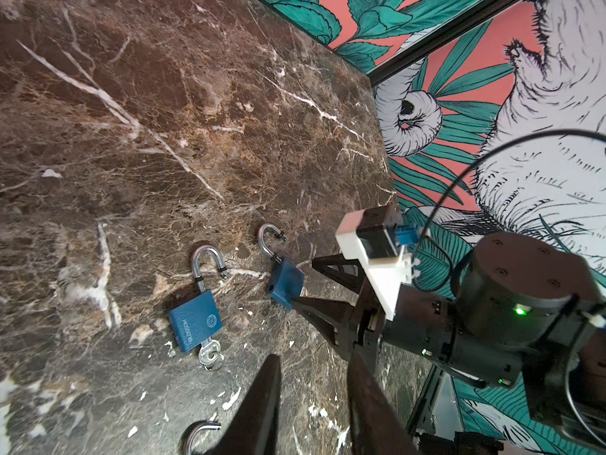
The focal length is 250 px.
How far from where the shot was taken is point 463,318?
0.674 ft

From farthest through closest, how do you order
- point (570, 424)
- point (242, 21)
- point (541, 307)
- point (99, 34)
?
point (242, 21) > point (99, 34) > point (570, 424) > point (541, 307)

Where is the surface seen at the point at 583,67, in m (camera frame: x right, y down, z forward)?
(0.550, -0.292, 0.473)

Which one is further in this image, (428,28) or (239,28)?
(428,28)

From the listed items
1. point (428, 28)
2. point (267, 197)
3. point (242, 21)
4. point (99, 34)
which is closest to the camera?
point (99, 34)

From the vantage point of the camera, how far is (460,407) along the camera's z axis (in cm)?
71.2

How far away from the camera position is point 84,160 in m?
0.192

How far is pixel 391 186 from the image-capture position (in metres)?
0.645

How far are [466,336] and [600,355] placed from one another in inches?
3.62

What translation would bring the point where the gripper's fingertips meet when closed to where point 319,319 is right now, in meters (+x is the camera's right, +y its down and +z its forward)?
(0.016, 0.042, 0.178)

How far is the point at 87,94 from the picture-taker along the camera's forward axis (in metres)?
0.199

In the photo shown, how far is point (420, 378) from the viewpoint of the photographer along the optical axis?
56.1 centimetres

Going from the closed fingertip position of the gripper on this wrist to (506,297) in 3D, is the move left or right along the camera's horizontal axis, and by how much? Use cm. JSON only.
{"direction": "right", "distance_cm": 13.0}

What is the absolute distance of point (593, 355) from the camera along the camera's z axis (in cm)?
19.0

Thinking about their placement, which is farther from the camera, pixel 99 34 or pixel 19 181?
pixel 99 34

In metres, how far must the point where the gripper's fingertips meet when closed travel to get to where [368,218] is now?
0.130

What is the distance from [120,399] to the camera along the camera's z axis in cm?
18.6

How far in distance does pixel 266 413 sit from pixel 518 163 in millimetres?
716

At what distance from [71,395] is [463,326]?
28.6 cm

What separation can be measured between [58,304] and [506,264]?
0.298 metres

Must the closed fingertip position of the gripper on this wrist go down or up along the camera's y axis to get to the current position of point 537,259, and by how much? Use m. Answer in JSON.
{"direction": "up", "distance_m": 0.028}

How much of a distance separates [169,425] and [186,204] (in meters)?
0.167

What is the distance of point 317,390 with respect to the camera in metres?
0.327

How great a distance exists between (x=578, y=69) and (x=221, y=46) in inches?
26.40

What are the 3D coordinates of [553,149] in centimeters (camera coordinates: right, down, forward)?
(52.9, -15.4, 51.5)

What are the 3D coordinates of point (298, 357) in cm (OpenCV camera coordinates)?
(-0.5, 14.6, 31.2)

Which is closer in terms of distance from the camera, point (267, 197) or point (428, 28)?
point (267, 197)
